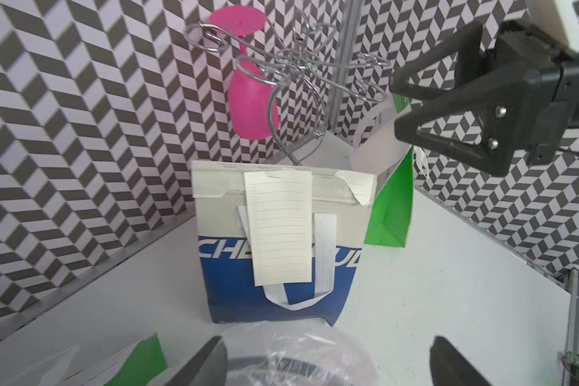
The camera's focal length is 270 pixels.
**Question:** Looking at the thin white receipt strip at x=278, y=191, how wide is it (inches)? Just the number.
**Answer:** 2.6

